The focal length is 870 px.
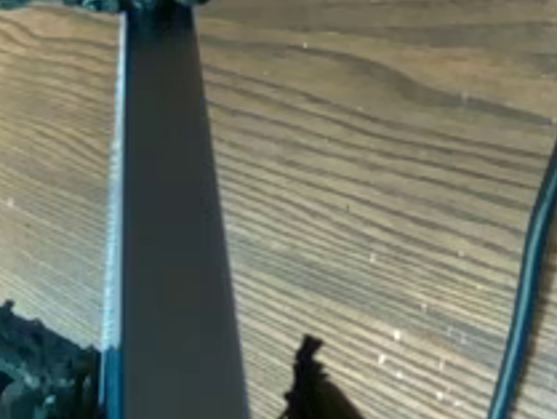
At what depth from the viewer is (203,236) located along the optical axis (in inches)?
3.25

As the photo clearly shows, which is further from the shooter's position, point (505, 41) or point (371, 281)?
point (371, 281)

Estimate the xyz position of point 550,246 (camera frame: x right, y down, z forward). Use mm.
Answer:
(65, 8, 220)

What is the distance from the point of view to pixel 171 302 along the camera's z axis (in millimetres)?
77

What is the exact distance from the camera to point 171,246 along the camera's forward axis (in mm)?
81

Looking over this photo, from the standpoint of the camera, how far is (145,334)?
0.074 metres

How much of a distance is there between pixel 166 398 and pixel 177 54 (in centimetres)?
4.4

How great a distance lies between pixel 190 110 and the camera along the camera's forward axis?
9.4 centimetres

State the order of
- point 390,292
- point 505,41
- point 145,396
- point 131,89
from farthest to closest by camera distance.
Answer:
1. point 390,292
2. point 505,41
3. point 131,89
4. point 145,396

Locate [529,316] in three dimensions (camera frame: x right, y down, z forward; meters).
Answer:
(0.061, 0.026, 0.227)

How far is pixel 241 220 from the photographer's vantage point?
11.75 inches

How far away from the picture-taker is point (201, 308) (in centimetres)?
7.7

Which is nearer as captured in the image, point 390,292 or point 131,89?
point 131,89

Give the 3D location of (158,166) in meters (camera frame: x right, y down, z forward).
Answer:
(-0.012, -0.004, 0.088)

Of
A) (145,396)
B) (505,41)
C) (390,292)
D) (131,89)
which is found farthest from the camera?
(390,292)

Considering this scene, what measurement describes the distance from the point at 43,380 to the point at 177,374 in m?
0.078

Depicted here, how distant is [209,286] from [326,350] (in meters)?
0.209

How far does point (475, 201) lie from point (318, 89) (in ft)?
0.192

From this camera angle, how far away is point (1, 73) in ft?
1.302

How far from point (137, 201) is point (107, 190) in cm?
27.5

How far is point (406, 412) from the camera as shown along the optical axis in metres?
0.266
